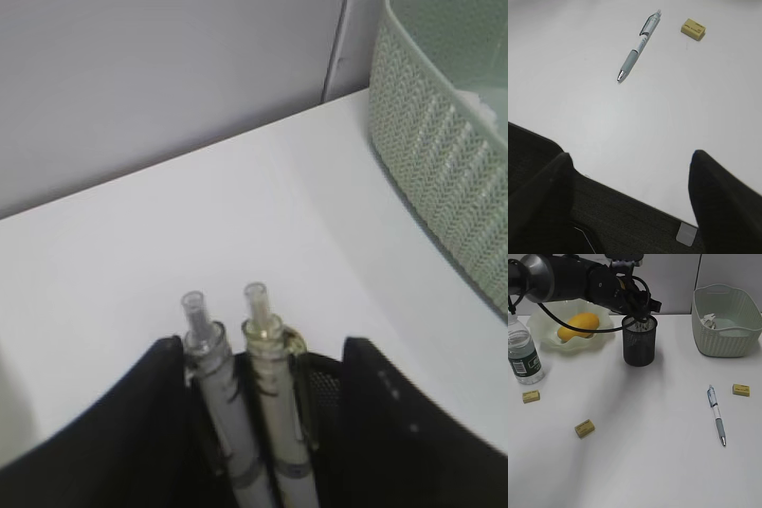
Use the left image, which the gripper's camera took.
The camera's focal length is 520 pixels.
* **farther target (the point at (x=487, y=147), the point at (x=447, y=285)):** point at (x=447, y=285)
* **range the holder at (x=472, y=185) to the point at (x=100, y=95) (m):** 0.181
* **the holder at (x=472, y=185) depth estimate (m):** 0.230
* **measured distance the point at (x=487, y=147) to the point at (x=77, y=102) (m):** 0.188
